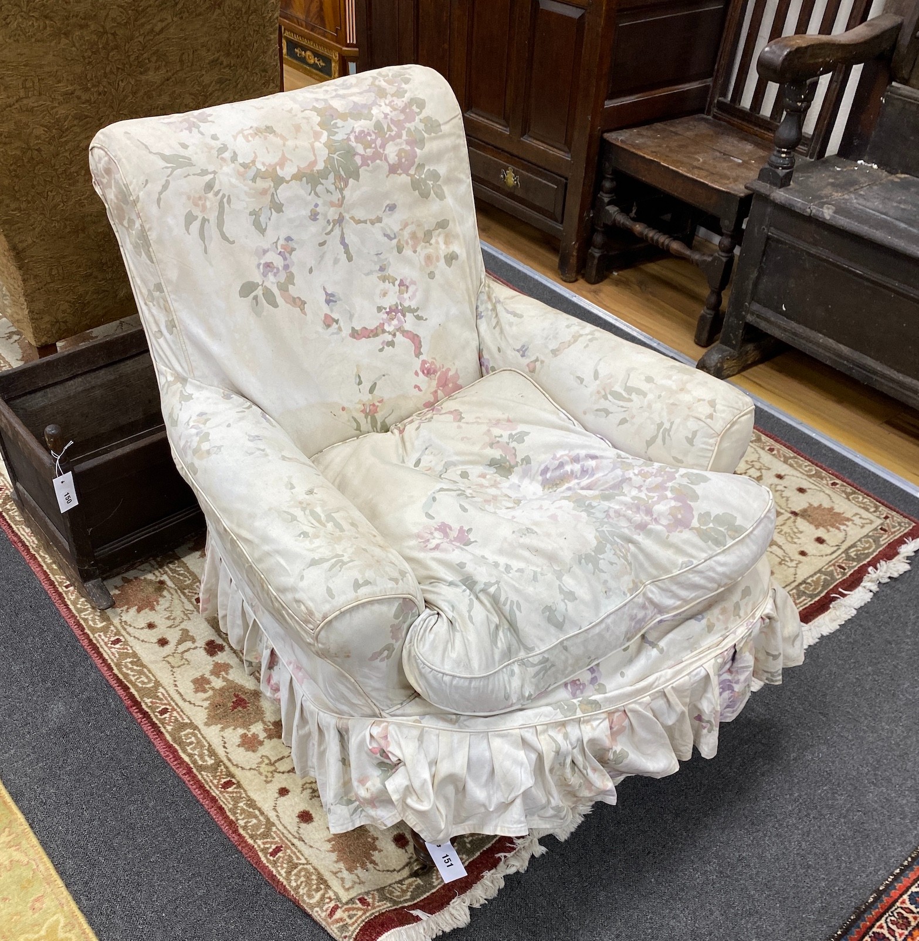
depth from camera for the turned wooden leg at [716, 286]
I need it in metres. Digits only.
Answer: 3.16
Check if the spot at pixel [797, 784] is closer to camera than the wooden armrest at [828, 51].
Answer: Yes.
From this vantage point, how far off is the armchair seat cushion at [539, 539], in metres? Digits only.
Answer: 1.97
Is the armchair back cushion at [305, 247] more than 1 m from where the picture was taken?
Answer: Yes.
Is the spot at pixel [238, 149] nearer to the camera than the spot at pixel [184, 515], or the other way round?
Answer: spot at pixel [238, 149]
What's the distance to the armchair armrest at [294, 541] from the camera position, in metres? Digits only.
Answer: 1.84
The spot at pixel [672, 538] — depth, in metres? Digits only.
Answer: 1.98
